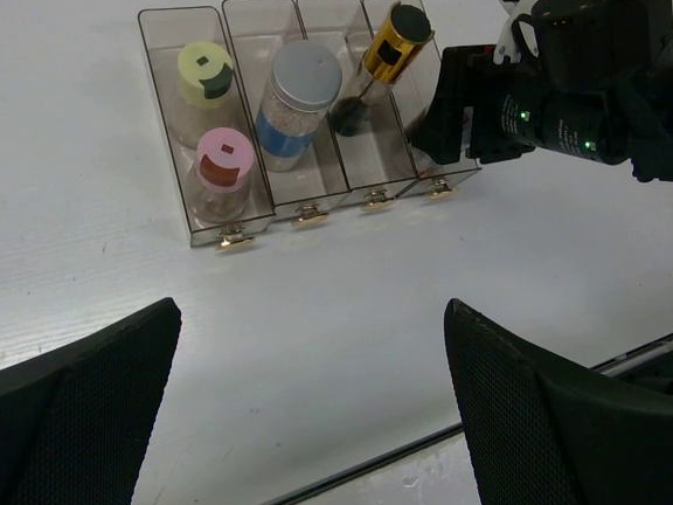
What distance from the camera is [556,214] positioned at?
612mm

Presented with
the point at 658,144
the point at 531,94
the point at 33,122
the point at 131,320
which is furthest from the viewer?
the point at 33,122

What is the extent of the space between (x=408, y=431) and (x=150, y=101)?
0.442 meters

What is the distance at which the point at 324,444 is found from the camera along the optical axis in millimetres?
455

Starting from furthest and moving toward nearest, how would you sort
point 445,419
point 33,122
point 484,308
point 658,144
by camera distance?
point 484,308 → point 445,419 → point 33,122 → point 658,144

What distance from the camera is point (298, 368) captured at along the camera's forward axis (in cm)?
46.4

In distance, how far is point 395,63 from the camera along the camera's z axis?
40.7 centimetres

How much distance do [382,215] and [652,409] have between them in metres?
0.475

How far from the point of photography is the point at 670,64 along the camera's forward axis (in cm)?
29.4

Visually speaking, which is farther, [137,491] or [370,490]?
[370,490]

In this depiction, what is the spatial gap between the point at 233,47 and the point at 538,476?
48.3 centimetres

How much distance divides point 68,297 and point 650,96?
0.479 m

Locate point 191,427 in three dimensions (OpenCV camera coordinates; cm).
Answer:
(-13.5, 16.2, 42.2)

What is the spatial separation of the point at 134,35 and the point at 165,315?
0.462 m

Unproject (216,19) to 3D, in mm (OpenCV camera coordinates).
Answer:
(-127, -247, 480)

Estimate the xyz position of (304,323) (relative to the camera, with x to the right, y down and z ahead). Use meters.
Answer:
(-0.033, 0.073, 0.476)

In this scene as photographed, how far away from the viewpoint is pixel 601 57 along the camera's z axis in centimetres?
28.0

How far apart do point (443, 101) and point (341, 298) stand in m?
0.222

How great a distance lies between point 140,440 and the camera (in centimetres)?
11.8

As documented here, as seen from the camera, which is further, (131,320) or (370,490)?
(370,490)

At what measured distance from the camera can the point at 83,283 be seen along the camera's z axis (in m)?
0.419

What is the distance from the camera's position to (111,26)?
1.572 feet
